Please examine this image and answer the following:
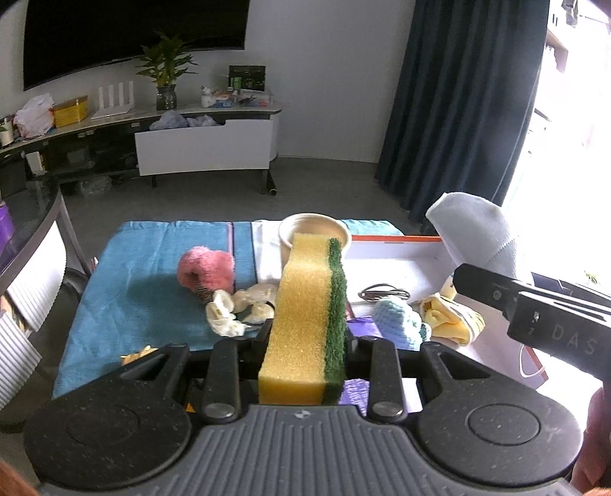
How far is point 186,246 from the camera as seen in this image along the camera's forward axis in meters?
0.453

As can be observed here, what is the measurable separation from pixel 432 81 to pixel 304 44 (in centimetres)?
70.1

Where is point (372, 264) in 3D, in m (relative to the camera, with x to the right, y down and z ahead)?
(0.114, 0.007, 0.466)

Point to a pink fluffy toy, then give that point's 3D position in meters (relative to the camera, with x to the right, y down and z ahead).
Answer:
[206, 271], at (-0.119, 0.013, 0.333)

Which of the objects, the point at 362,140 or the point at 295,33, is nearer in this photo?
the point at 295,33

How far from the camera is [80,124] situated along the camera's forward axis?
3.204 ft

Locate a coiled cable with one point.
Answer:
(384,294)

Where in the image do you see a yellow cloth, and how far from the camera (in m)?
[451, 317], 0.339 m

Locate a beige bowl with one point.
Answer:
(313, 229)

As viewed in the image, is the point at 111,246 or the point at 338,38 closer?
the point at 111,246

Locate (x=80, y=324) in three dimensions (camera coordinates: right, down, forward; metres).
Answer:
(-0.309, 0.088, 0.295)

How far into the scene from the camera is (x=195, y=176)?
1484 millimetres

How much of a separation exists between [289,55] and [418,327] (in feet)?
4.999

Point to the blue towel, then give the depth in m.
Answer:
(153, 275), 0.393 m

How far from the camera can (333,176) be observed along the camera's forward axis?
1.671 meters

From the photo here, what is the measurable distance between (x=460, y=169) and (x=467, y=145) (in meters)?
0.112

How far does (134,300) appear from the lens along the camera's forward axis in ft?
1.144

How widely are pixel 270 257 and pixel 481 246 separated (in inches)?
13.64

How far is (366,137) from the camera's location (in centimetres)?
167.7

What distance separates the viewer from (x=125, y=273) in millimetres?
386

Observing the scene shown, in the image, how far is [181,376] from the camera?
0.245 feet

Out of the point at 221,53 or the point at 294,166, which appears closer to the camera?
the point at 221,53
